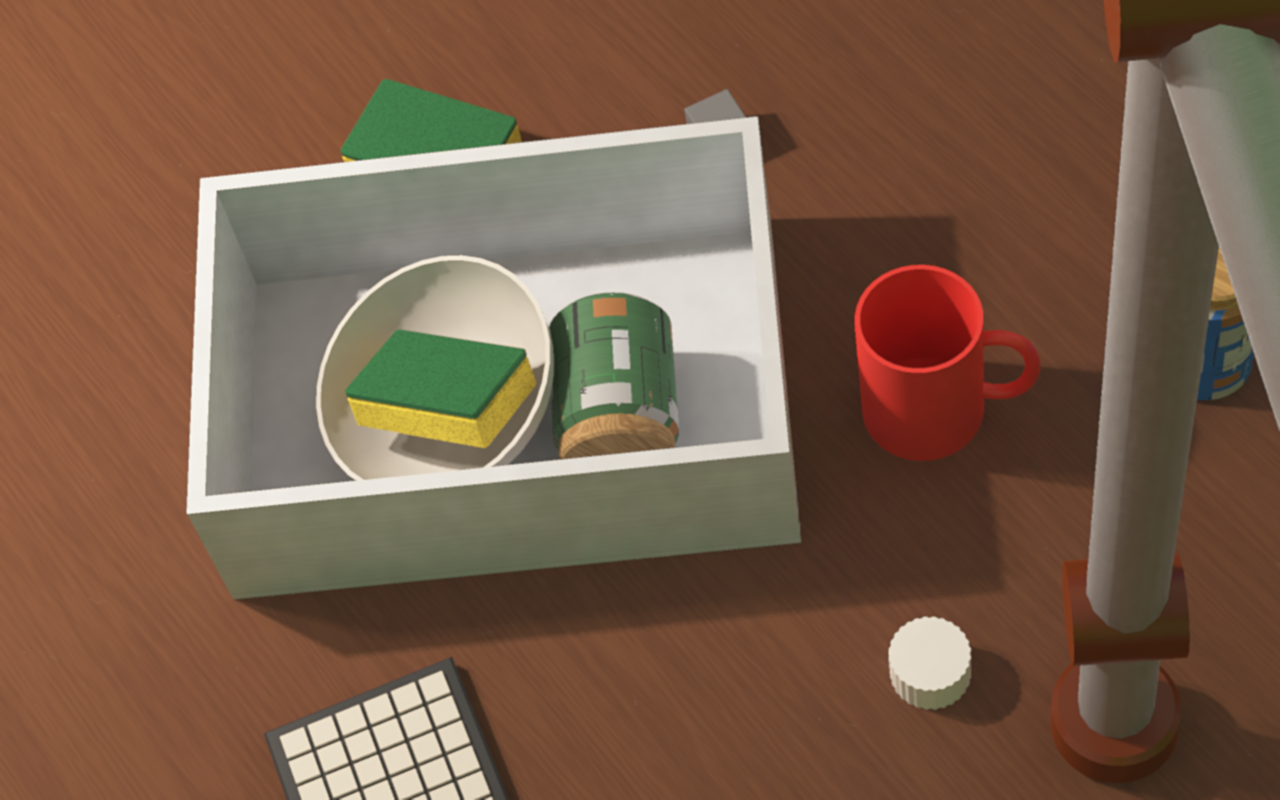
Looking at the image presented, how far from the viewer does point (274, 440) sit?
6.046 feet

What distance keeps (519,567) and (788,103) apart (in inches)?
16.35

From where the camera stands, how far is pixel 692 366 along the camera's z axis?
6.021ft

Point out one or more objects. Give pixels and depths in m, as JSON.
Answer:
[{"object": "sponge", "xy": [441, 387], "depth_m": 1.763}, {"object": "jar", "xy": [613, 377], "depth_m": 1.740}]

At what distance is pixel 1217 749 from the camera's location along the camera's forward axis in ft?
5.422

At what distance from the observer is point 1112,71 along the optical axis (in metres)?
1.927

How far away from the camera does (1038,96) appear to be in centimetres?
192.3

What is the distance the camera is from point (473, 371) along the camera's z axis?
1768 millimetres

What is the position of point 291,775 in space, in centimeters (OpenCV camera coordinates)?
(-22.1, 23.8, 169.9)

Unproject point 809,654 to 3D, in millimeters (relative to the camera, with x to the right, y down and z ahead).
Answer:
(109, 163, 1717)

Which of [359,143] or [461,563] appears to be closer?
[461,563]

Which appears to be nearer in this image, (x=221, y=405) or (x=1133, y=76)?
(x=1133, y=76)

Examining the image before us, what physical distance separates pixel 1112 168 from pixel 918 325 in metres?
0.211

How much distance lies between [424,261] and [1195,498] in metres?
0.536

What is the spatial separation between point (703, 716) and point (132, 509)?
42.7 cm

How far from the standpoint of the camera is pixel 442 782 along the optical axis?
5.518ft

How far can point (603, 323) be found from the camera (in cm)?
176.2

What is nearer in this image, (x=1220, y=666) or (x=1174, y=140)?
(x=1174, y=140)
